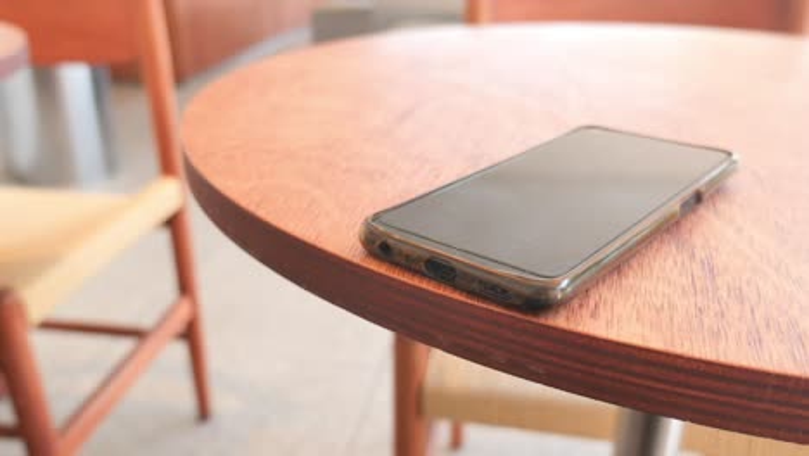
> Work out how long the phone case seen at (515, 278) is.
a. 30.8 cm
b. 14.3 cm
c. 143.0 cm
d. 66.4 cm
b
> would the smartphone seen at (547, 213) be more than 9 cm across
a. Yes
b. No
b
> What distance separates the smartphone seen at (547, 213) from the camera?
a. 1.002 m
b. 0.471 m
b
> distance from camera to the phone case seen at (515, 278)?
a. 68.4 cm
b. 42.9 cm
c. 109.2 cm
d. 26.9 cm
b
